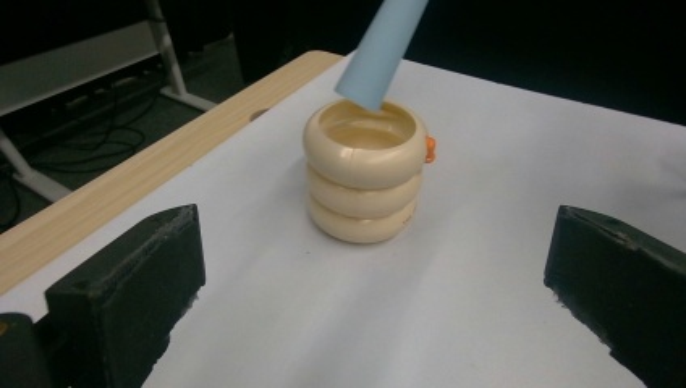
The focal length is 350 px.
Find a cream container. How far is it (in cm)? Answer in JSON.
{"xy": [382, 139], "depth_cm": 31.5}
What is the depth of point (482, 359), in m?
0.248
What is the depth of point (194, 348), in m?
0.247
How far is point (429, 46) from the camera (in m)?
0.659
